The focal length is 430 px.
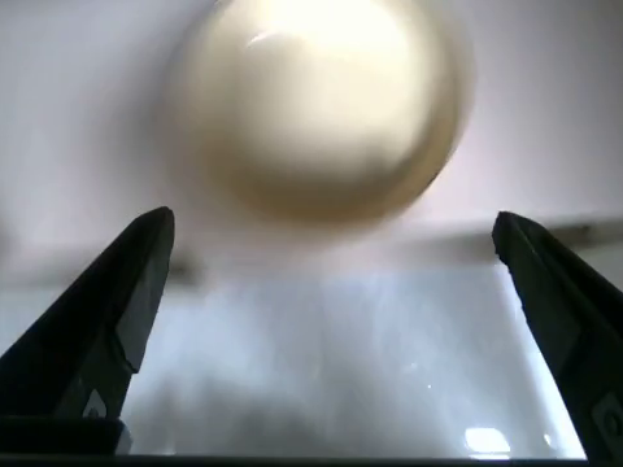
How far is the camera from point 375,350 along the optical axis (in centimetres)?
57.0

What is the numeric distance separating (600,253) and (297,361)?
15.68 inches

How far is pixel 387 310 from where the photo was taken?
572 mm

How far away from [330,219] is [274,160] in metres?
0.043

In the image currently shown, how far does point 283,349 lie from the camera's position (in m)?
0.596

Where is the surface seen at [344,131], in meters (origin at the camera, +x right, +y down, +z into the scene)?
(0.017, -0.052, 0.218)

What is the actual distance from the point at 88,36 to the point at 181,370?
1.619 ft

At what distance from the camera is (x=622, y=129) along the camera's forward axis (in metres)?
0.189

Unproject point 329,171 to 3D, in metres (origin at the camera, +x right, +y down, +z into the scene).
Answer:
(0.009, -0.031, 0.217)

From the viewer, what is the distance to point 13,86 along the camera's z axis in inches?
9.84

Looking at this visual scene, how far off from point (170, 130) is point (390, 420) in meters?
0.479

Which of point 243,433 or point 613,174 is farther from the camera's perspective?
point 243,433

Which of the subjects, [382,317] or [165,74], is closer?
[165,74]

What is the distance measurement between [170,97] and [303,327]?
0.419m

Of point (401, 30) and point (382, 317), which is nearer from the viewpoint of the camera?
point (401, 30)

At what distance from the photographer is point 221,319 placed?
620 mm

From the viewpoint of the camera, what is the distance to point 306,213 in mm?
219

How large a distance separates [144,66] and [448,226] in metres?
0.191

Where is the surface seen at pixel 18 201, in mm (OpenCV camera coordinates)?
(-169, -18, 242)

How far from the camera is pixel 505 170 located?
0.196m

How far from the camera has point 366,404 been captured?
565 mm
